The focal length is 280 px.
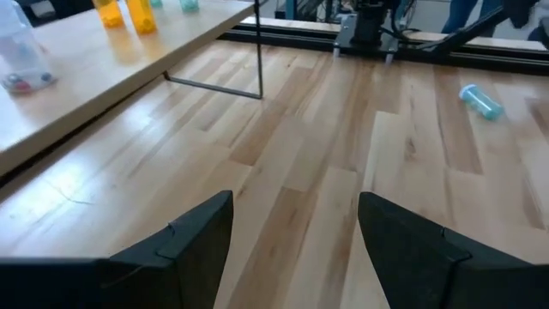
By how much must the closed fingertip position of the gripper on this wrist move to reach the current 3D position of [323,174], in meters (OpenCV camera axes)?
(0.047, 0.002, 0.226)

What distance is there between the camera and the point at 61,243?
0.275 metres

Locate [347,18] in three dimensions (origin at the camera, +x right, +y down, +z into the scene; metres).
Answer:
(0.173, -0.334, 0.667)

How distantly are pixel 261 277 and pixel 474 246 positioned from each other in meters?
0.209

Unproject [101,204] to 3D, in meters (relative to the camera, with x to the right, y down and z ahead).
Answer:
(-0.197, 0.054, 0.310)

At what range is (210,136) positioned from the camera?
15.64 inches

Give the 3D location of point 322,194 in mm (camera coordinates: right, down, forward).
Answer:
(51, 42, 313)

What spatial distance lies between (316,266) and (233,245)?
8.1cm

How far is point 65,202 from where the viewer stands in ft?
1.028

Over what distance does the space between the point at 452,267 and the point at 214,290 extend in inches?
2.50

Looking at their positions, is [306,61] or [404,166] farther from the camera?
[306,61]

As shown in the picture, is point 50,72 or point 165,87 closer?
point 50,72

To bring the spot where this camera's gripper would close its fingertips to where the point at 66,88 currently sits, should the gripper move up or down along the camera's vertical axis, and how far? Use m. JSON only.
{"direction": "up", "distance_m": 0.071}

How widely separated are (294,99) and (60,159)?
347mm

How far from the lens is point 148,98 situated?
18.90 inches

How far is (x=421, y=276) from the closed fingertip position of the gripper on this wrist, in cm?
4.9

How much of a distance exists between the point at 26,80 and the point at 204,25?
174 mm

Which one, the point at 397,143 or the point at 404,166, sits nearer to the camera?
the point at 404,166

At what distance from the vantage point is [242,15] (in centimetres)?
35.4

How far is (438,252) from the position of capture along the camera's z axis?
0.064m

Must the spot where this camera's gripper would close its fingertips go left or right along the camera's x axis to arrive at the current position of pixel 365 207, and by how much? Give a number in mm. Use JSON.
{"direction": "right", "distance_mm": 22}

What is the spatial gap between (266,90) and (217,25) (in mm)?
189

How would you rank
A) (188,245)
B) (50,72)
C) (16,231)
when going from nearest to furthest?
(188,245)
(50,72)
(16,231)

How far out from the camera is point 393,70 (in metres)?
0.533

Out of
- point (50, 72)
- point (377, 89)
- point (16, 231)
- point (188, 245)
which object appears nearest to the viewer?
point (188, 245)

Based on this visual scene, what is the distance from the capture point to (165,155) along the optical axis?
369 millimetres

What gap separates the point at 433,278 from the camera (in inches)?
2.60
